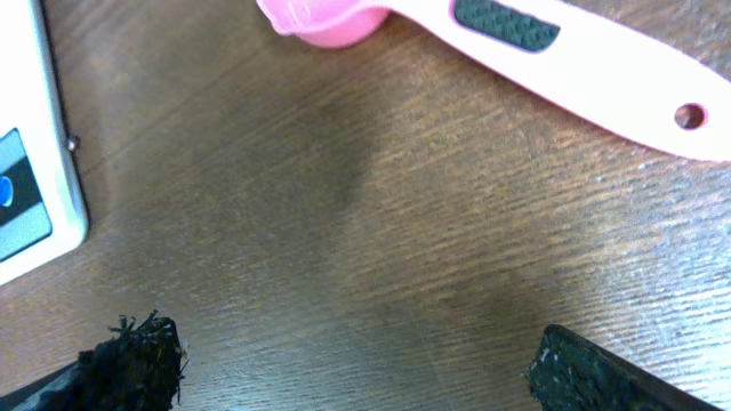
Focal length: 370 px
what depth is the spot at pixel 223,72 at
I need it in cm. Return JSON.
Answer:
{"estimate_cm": 15.2}
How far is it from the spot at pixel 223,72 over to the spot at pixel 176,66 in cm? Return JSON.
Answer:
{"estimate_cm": 2.9}
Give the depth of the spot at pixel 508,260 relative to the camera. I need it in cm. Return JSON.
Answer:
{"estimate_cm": 10.6}
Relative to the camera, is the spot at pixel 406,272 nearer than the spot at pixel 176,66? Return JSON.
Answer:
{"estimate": true}
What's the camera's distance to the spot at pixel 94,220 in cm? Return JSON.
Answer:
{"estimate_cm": 18.6}
